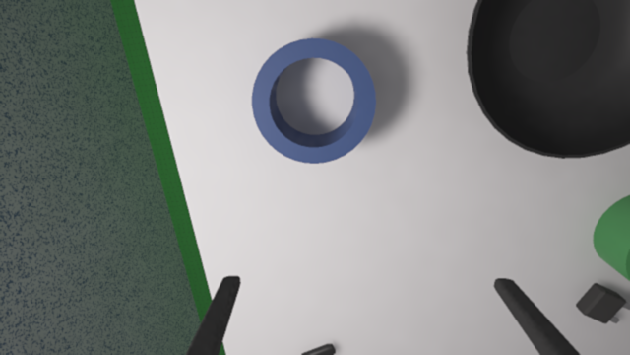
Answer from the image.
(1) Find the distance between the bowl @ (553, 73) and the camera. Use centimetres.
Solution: 35.1 cm.
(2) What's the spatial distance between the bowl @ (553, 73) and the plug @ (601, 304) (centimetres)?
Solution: About 26.6 cm apart.
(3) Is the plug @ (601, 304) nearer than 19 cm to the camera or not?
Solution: no
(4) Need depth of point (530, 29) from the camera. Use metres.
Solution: I'd say 0.338 m.
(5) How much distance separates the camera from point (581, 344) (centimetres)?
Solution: Maybe 46.3 cm.
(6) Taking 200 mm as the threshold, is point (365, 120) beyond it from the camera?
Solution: yes
